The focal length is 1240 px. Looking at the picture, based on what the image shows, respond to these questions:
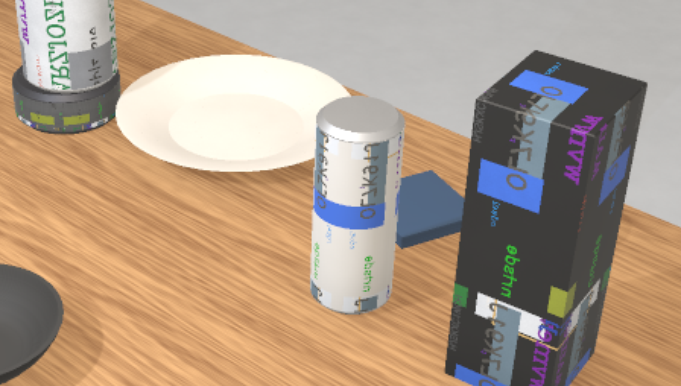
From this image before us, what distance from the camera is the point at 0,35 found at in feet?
3.646

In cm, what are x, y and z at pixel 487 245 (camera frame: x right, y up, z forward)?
(8.1, -2.9, 68.9)

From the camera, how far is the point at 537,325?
695 mm

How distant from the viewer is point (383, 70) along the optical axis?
8.733 ft

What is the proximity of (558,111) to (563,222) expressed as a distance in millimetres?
59

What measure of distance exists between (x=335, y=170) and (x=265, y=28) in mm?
2117

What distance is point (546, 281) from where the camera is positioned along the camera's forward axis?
67.8cm

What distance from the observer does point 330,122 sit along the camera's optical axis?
2.400ft

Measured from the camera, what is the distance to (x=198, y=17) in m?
2.850

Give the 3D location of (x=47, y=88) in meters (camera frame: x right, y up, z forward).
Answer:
(-0.225, 0.080, 0.949)

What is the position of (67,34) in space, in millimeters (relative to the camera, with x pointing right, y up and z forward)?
(-204, 119, 923)

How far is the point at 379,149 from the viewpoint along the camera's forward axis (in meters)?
0.727

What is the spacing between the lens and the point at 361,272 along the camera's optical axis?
77.3cm

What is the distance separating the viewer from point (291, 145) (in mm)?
962

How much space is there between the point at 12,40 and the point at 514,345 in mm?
599
